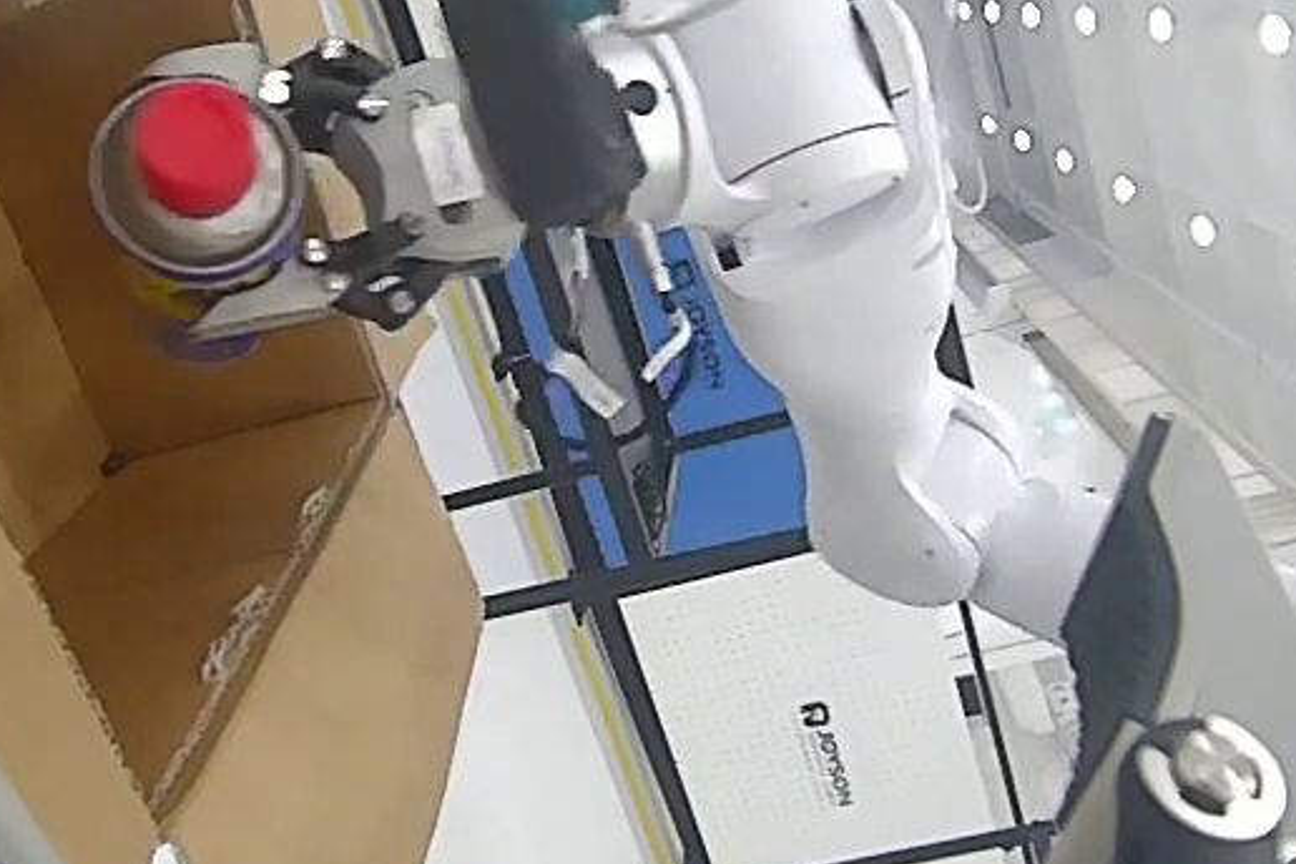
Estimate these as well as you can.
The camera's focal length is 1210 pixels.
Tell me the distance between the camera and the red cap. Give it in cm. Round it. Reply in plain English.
36 cm, roughly.
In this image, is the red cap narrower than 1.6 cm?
No.
